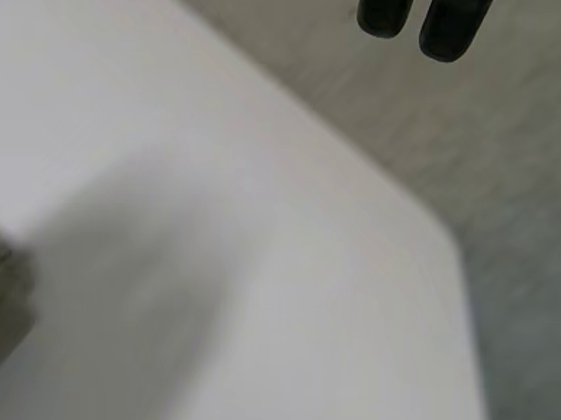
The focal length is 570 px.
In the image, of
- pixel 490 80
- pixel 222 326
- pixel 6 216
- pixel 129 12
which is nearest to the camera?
pixel 6 216

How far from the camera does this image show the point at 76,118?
12.52 inches

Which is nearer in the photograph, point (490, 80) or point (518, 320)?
point (490, 80)

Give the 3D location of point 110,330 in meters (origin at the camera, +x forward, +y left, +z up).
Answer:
(0.236, 0.071, -0.051)

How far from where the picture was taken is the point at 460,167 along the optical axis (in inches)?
24.54

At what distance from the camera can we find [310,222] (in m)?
0.43

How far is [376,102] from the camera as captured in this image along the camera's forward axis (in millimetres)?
607

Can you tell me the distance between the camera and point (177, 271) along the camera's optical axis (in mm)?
288

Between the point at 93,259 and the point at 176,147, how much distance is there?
135mm

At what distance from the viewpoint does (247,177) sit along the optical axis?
40.7cm

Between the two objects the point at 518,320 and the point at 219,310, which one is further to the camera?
the point at 518,320

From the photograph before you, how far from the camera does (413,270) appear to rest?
0.50 meters

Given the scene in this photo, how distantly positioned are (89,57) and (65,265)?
0.633 ft

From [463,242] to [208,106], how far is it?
0.35 metres

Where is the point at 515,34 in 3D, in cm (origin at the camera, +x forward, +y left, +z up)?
(55.5, -22.0, 16.7)

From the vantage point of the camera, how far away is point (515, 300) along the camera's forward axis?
0.68 m

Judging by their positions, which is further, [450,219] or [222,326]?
[450,219]

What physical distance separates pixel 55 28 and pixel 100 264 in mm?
206

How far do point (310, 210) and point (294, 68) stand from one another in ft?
0.73

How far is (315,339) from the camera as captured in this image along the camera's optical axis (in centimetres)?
33.2

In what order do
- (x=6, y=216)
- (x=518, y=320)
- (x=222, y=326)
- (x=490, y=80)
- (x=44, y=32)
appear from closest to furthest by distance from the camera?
(x=6, y=216)
(x=222, y=326)
(x=44, y=32)
(x=490, y=80)
(x=518, y=320)

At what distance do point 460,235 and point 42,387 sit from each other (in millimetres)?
539

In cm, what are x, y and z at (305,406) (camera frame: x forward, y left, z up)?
(28.9, -1.1, -9.6)
